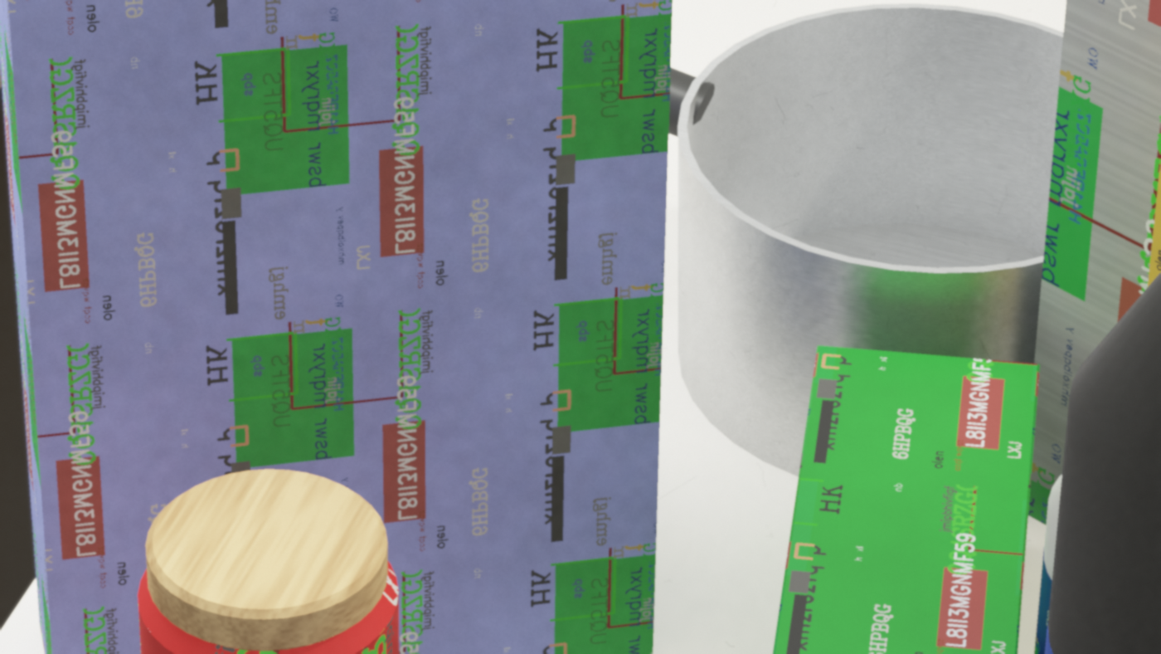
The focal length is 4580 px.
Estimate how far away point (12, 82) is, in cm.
132.1
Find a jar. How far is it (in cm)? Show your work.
Location: (268, 570)
Opposite edges: (147, 561), (387, 561)
Size in pixels = 387 - 147 = 240 px
Actual size ≈ 6.8 cm
Distance = focal length · actual size / size in pixels = 4580 · 6.8 / 240 = 129.8 cm
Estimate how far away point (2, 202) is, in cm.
339.0
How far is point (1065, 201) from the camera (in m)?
1.471
